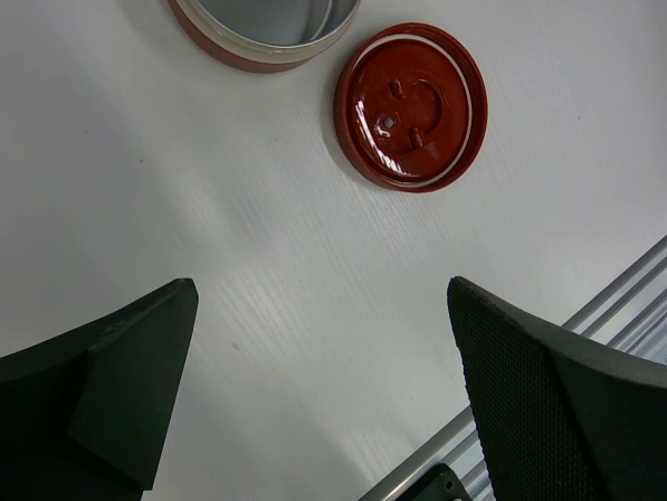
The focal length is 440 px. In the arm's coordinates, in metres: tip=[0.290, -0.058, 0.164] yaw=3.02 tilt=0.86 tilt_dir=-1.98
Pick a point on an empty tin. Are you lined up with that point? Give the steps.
Empty tin: pixel (259, 2)
Going straight down, the gripper lands at: (250, 249)
Offset right in the image ≈ 0.006 m
Offset up in the image ≈ 0.157 m
Image right, in the arm's axes = (cos(yaw), sin(yaw)) = (cos(3.02), sin(3.02)) = (-0.993, 0.121)
Image up, in the arm's axes = (-sin(yaw), cos(yaw)) = (-0.121, -0.993)
Move = offset right * image right + offset up * image up = 0.006 * (-0.993, 0.121) + 0.157 * (-0.121, -0.993) = (-0.025, -0.155) m
Target = tip + move = (0.290, -0.058) + (-0.025, -0.155) = (0.265, -0.213) m
Distance to move = sqrt((-0.025)^2 + (-0.155)^2) = 0.157 m
Lined up (within 0.02 m)? 0.157 >= 0.02, so no
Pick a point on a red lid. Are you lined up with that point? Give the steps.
Red lid: pixel (410, 105)
Going straight down, the gripper lands at: (250, 249)
Offset right in the image ≈ 0.117 m
Offset up in the image ≈ 0.101 m
Image right, in the arm's axes = (cos(yaw), sin(yaw)) = (cos(3.02), sin(3.02)) = (-0.993, 0.121)
Image up, in the arm's axes = (-sin(yaw), cos(yaw)) = (-0.121, -0.993)
Move = offset right * image right + offset up * image up = 0.117 * (-0.993, 0.121) + 0.101 * (-0.121, -0.993) = (-0.128, -0.086) m
Target = tip + move = (0.290, -0.058) + (-0.128, -0.086) = (0.162, -0.144) m
Distance to move = sqrt((-0.128)^2 + (-0.086)^2) = 0.154 m
Lined up (within 0.02 m)? 0.154 >= 0.02, so no
